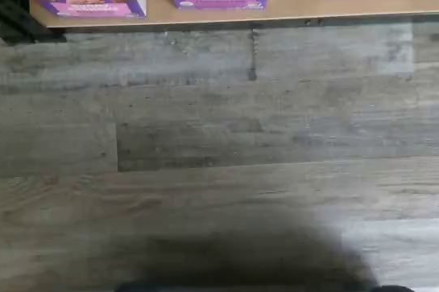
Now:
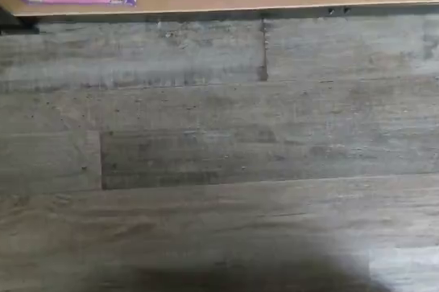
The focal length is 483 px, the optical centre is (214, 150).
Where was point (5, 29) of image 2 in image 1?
[38, 38]
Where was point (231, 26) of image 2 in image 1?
[225, 35]
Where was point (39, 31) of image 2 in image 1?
[66, 40]
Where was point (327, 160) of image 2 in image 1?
[306, 147]
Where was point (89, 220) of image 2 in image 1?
[107, 197]
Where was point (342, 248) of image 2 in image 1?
[319, 220]
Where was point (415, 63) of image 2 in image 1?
[380, 65]
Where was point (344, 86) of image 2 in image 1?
[320, 85]
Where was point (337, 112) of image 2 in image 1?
[314, 106]
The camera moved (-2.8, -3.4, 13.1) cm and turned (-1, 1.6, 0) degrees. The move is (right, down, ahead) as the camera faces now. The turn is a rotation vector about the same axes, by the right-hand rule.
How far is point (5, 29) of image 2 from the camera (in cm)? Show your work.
Same point in image 1: (38, 38)
Lens distortion: small
Without the rotation = (38, 38) rotated by (1, -1.6, 0) degrees = (22, 28)
Parallax in x = 22 − 5 = 17 px
Pixels from centre = 22 − 214 = -192 px
Depth = (focal length × move right − pixels from centre × move ahead) ÷ parallax = (483 × (-2.8) − (-192) × 13.1) ÷ 17 = (-1352.4 − (-2515.2)) ÷ 17 = 1162.8 ÷ 17 = 68.4 cm
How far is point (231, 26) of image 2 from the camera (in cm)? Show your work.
Same point in image 1: (225, 35)
Lens distortion: small
Without the rotation = (225, 35) rotated by (1, -1.6, 0) degrees = (212, 26)
Parallax in x = 212 − 231 = -19 px
Pixels from centre = 212 − 214 = -2 px
Depth = (focal length × move right − pixels from centre × move ahead) ÷ parallax = (483 × (-2.8) − (-2) × 13.1) ÷ (-19) = (-1352.4 − (-26.2)) ÷ (-19) = -1326.2 ÷ (-19) = 69.8 cm
